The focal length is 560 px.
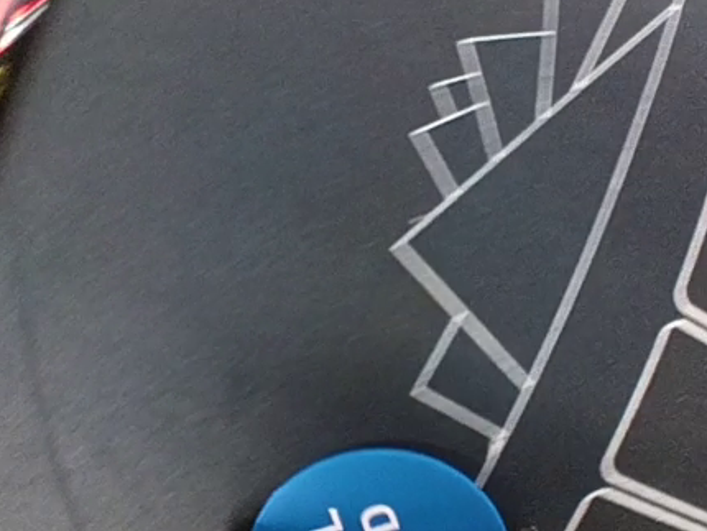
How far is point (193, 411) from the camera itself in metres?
0.10

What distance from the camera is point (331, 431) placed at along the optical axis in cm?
9.6

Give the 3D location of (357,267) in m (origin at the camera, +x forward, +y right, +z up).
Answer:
(0.099, 0.001, 0.000)

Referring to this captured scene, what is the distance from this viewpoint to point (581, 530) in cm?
9.2

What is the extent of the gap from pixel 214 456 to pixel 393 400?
35 mm

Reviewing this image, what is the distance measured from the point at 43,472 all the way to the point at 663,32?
0.16 metres

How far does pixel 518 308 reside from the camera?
3.81 inches

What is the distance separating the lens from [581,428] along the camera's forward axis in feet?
0.31

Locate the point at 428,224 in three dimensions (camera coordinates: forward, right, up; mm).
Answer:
(99, 13, 7)

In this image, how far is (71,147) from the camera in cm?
10.4

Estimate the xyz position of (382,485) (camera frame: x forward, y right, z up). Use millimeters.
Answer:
(91, 5, -38)

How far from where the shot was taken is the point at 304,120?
0.10 meters

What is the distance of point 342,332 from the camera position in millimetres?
98

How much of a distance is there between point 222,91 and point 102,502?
0.08m

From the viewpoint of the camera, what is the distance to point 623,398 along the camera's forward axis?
0.309 ft

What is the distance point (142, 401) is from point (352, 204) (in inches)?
2.11

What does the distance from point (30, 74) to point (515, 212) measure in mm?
106
